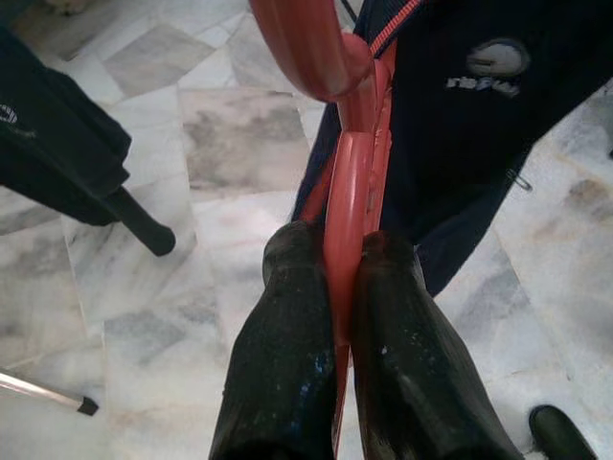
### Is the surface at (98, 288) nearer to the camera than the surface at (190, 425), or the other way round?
surface at (190, 425)

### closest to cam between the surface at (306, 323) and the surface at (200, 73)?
surface at (306, 323)

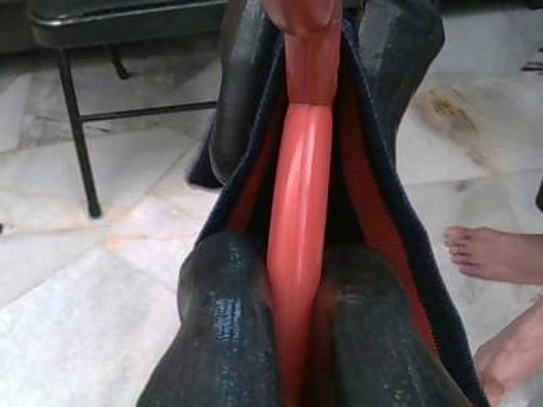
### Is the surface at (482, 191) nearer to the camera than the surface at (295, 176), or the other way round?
surface at (295, 176)

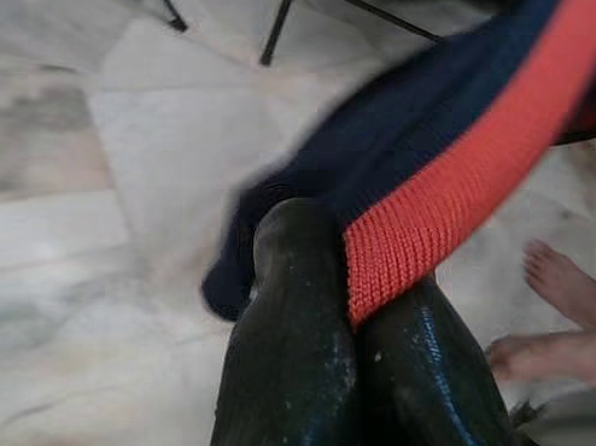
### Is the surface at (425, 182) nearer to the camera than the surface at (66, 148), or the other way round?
surface at (425, 182)

